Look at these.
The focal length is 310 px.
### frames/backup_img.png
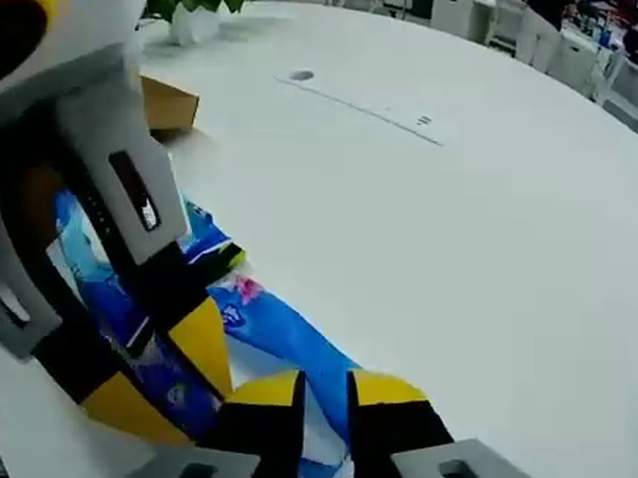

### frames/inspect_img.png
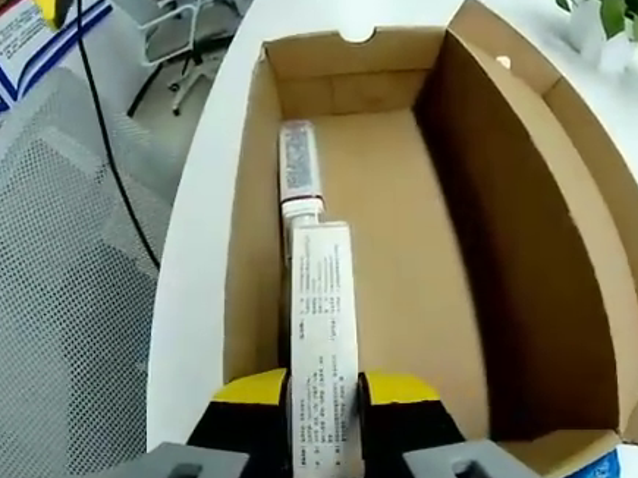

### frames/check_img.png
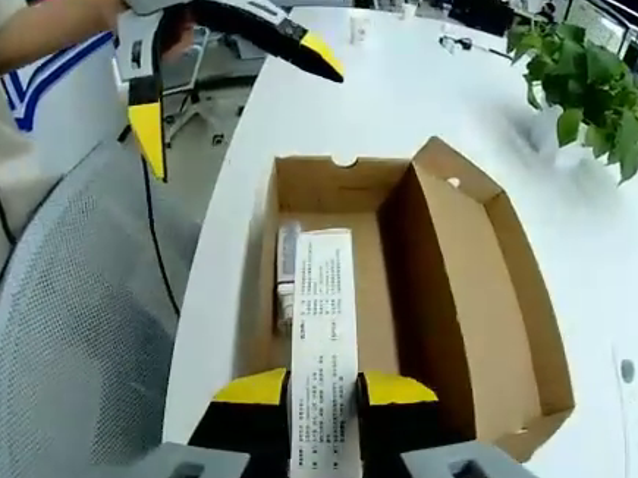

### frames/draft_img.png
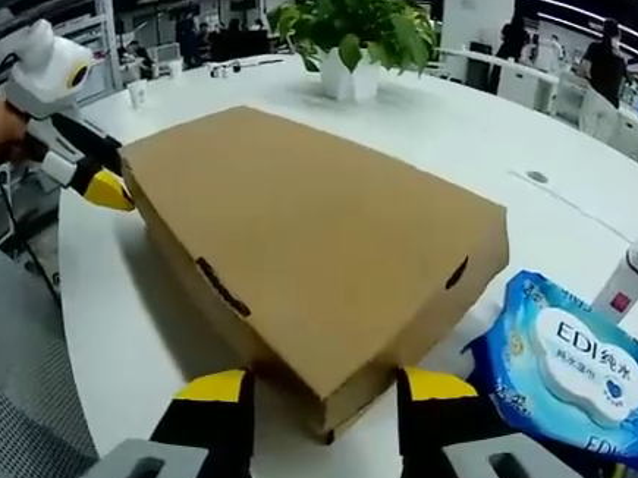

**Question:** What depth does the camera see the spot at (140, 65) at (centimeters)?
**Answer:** 418.2

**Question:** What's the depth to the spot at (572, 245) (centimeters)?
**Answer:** 26.7

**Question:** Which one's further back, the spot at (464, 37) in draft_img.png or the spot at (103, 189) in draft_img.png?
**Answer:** spot at (464, 37) in draft_img.png

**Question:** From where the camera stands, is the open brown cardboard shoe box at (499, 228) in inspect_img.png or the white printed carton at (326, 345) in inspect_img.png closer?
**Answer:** white printed carton

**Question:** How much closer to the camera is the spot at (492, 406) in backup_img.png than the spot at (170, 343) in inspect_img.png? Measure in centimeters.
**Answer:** 3.4

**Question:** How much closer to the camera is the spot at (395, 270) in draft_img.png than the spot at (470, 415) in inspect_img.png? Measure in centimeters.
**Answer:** 2.5

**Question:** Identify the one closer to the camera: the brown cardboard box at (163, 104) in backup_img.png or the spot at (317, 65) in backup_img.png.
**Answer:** brown cardboard box at (163, 104) in backup_img.png

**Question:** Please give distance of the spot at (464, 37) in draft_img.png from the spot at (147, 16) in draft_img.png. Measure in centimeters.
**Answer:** 608.0

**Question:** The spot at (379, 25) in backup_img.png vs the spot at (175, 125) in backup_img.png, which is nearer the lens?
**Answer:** spot at (175, 125) in backup_img.png

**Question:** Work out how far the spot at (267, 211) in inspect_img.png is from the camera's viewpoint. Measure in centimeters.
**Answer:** 18.1

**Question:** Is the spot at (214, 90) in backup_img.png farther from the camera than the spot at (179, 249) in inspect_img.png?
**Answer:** Yep.

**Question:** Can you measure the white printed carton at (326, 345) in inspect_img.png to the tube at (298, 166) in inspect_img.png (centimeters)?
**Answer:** 13.2

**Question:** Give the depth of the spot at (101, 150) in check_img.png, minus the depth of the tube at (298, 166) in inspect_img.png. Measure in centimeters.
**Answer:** 3.2

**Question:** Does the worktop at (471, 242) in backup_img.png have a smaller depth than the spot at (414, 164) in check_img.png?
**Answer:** Yep.

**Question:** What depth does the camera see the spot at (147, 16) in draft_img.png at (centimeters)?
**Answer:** 432.6

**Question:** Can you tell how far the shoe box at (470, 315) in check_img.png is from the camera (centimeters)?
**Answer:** 22.7

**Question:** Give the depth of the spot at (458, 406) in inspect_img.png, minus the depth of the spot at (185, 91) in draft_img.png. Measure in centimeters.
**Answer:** -72.6

